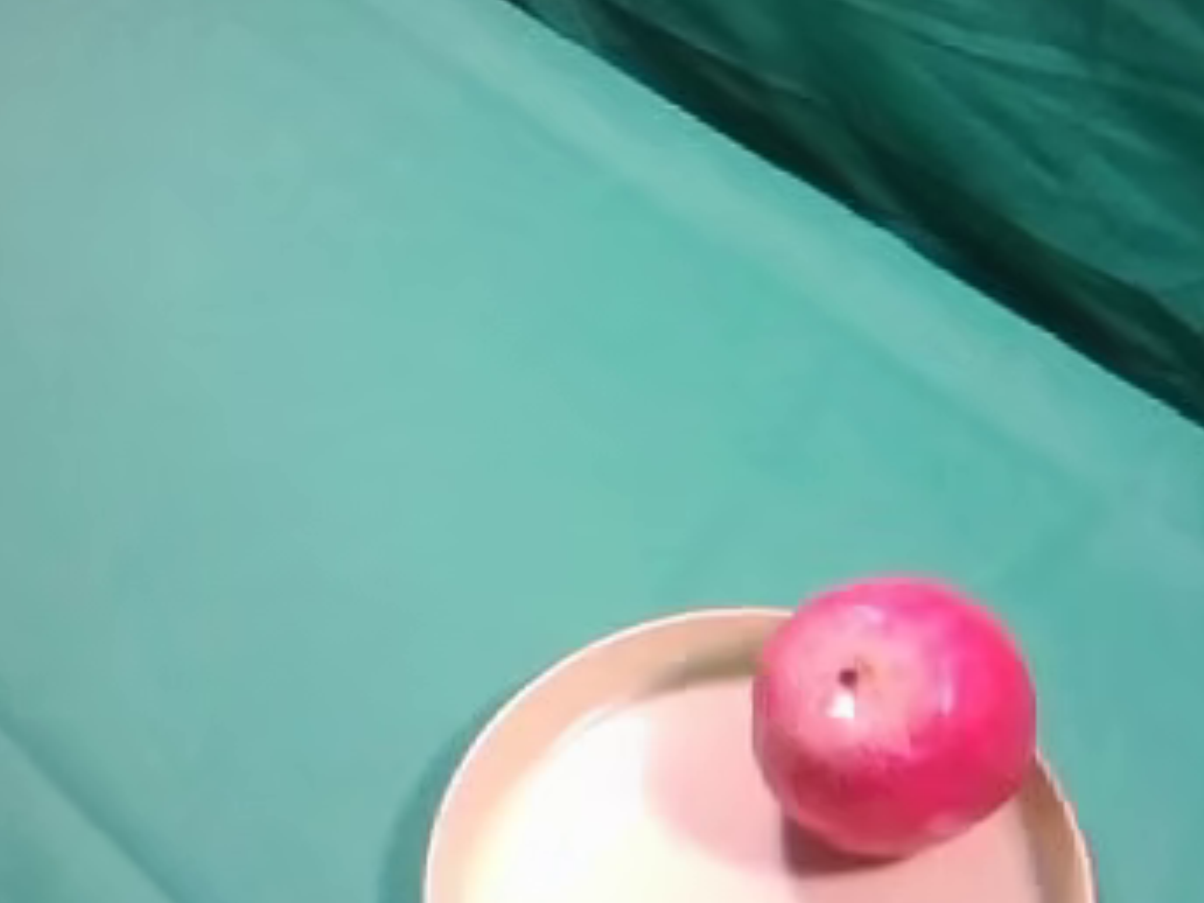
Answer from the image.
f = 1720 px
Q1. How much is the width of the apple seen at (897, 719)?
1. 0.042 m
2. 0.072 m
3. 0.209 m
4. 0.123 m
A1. 2

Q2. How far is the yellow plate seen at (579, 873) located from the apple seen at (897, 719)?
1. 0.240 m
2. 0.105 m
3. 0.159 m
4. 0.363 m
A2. 2

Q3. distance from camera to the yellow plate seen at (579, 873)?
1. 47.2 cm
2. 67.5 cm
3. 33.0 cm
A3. 1

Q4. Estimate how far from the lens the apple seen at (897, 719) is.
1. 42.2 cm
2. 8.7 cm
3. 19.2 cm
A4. 1

